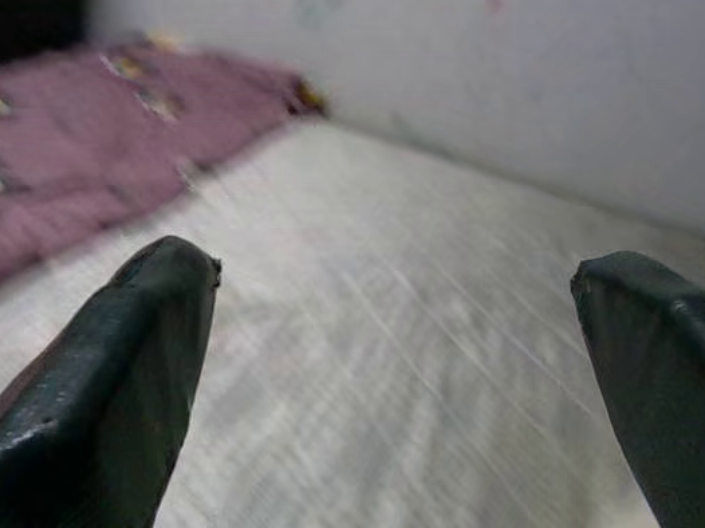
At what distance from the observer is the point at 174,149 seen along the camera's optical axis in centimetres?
103.8

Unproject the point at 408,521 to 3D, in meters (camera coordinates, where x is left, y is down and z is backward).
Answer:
(-0.051, 0.239, -0.514)

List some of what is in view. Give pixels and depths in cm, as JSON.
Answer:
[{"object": "blanket", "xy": [62, 156], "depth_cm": 93.8}, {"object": "mattress", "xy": [396, 370], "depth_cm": 68.2}]

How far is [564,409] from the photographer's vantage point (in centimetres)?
68.9

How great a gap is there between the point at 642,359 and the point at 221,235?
819 millimetres

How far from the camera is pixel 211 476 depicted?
51.3 centimetres

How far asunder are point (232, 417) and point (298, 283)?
0.259 m

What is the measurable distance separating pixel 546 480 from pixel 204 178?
2.444 feet

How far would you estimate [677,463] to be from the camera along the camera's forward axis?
0.242ft

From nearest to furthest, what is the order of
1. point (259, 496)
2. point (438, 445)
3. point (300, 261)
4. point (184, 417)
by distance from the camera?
point (184, 417) < point (259, 496) < point (438, 445) < point (300, 261)

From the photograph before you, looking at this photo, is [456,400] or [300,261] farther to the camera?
[300,261]

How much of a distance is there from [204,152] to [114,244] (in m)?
0.334

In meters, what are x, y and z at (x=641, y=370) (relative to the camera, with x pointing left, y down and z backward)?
(-0.043, 0.016, -0.082)

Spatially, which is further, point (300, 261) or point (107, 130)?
point (107, 130)

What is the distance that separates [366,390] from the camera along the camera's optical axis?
2.111 feet

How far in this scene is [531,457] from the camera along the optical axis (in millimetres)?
613

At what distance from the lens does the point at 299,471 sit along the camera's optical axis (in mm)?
536

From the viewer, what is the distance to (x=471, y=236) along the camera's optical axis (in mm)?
1030
